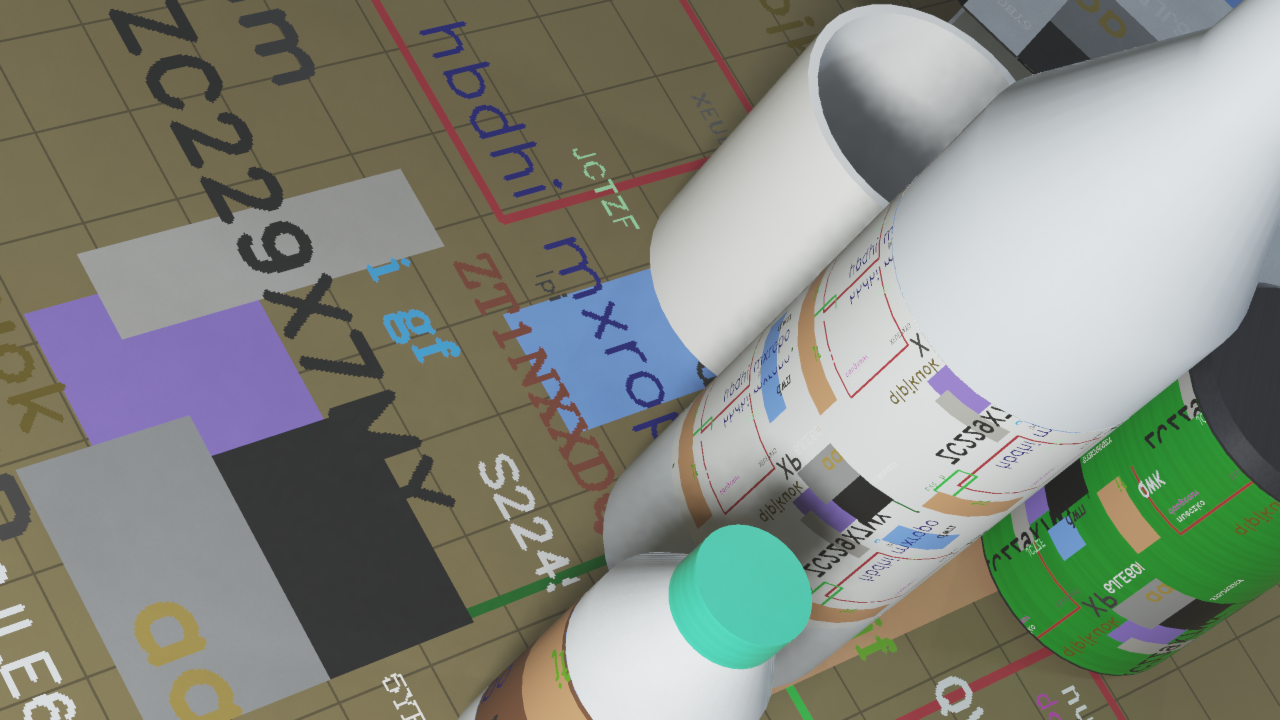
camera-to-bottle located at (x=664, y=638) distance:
62.9 cm
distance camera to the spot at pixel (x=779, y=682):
75.6 cm
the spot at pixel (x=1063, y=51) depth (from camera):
91.6 cm
